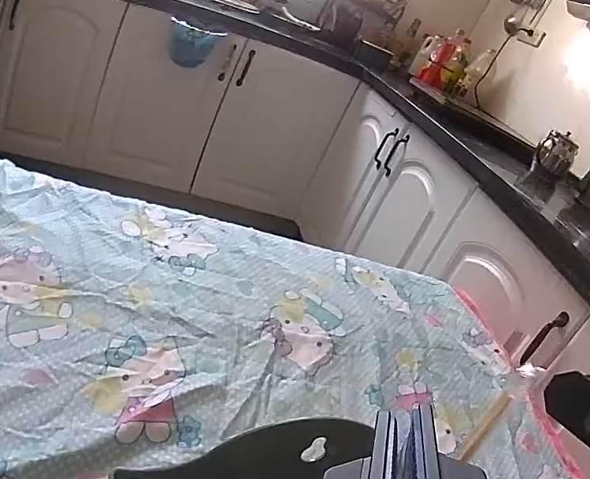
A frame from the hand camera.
**Question:** Quick one: depth of the point at [333, 9]? Reply in plain English.
**Answer:** The point at [333, 9] sits 1.90 metres from the camera.

**Question:** Depth estimate for the point at [286, 360], please. Reply in plain English.
**Answer:** In camera coordinates, the point at [286, 360] has a depth of 0.45 metres.

**Question:** Please report the distance between the lens and the point at [95, 31]. Reply in plain English.
**Answer:** Judging by eye, the point at [95, 31] is 1.36 metres from the camera.

